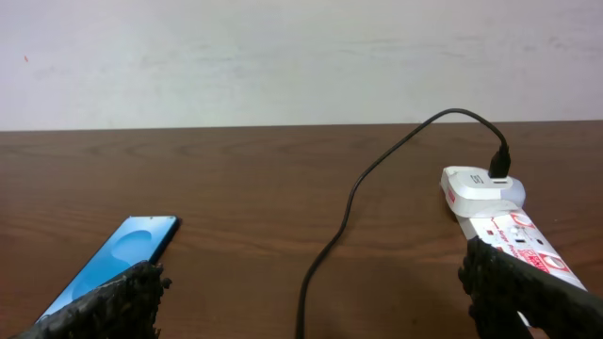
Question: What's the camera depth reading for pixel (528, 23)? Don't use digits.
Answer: Forty-eight centimetres.

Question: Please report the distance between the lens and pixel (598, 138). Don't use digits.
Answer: Forty-nine centimetres.

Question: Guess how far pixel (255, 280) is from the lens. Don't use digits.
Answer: Thirty centimetres.

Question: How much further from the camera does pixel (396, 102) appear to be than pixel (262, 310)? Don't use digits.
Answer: Thirty centimetres.

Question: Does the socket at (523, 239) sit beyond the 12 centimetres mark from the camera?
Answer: Yes.

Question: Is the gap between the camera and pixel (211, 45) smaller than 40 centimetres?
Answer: No.

